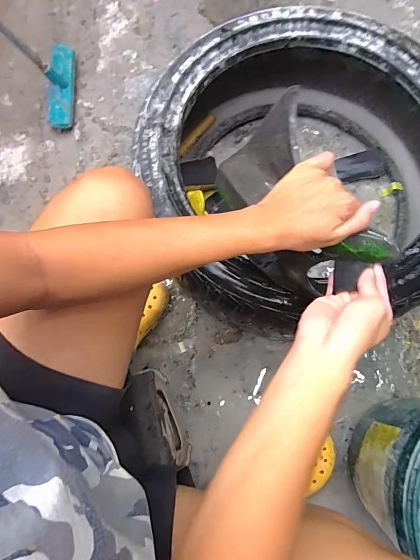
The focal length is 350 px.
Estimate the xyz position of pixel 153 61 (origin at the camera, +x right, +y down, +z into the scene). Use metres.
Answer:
(-0.154, -0.625, 1.031)

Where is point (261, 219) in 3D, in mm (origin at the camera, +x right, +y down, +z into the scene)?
(56, -61, 357)

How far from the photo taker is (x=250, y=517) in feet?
0.818

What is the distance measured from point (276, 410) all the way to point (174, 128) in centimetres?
56.6

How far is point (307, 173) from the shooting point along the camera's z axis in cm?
35.7

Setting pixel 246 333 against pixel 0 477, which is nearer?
pixel 0 477

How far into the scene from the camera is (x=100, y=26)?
1.076 m

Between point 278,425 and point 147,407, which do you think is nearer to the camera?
point 278,425

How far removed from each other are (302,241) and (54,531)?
299 mm

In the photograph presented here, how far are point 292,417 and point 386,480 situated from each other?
1.176 feet

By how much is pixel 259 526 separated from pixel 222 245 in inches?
9.37

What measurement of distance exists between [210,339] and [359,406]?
1.192 ft

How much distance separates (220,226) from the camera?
13.81 inches

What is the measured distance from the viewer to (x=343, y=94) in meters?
0.906

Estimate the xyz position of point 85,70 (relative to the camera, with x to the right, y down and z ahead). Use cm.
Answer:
(-34.6, -59.3, 103.4)

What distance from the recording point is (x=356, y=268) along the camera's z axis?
0.366 meters

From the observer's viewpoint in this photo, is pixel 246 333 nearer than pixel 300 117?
Yes

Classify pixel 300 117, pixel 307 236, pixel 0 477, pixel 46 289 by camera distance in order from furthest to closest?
pixel 300 117
pixel 307 236
pixel 46 289
pixel 0 477

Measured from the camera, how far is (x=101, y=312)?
1.300 ft

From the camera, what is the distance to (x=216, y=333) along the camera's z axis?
79.8cm

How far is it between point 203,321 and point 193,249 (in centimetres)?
47.7

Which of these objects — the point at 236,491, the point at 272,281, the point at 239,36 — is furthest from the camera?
the point at 239,36

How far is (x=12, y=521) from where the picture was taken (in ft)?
0.592
